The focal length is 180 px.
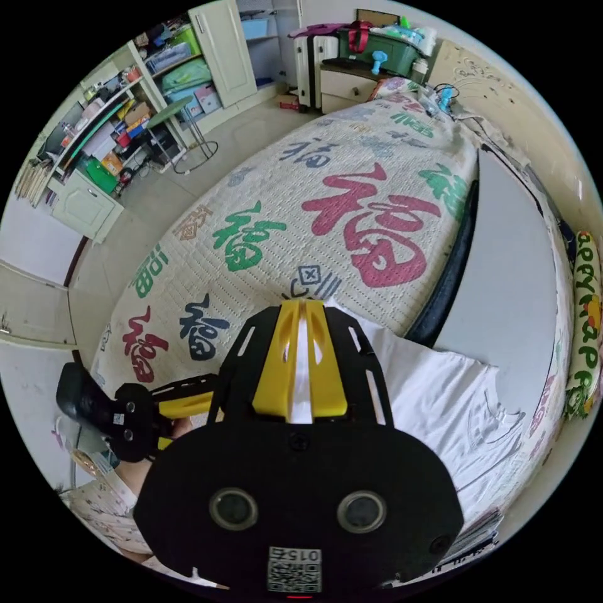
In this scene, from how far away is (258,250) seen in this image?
22.8cm

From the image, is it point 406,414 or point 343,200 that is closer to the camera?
point 406,414

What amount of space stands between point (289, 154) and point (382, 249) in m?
0.246

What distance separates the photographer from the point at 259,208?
238 mm

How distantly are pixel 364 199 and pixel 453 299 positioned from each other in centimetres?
19.7

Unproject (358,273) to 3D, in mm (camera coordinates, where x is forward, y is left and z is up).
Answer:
(211, -75, 42)

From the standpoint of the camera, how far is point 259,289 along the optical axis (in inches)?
8.64

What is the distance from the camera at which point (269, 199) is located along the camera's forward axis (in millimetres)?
240

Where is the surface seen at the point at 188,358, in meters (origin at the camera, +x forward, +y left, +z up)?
(0.211, 0.153, -0.071)

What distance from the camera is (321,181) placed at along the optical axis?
0.241 meters

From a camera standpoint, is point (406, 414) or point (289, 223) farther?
point (289, 223)

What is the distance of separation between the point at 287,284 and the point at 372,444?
192mm

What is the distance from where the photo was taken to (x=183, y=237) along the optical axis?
24.2cm

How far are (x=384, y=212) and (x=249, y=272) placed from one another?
21.4 centimetres

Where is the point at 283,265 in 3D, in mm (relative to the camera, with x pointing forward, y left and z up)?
(221, 19, 53)

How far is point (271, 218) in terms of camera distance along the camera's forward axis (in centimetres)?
23.5

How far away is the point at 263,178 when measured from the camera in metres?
0.246

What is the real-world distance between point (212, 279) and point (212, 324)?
0.062 meters

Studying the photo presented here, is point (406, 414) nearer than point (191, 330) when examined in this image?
Yes

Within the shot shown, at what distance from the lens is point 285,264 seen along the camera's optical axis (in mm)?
221

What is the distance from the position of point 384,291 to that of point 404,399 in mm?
129
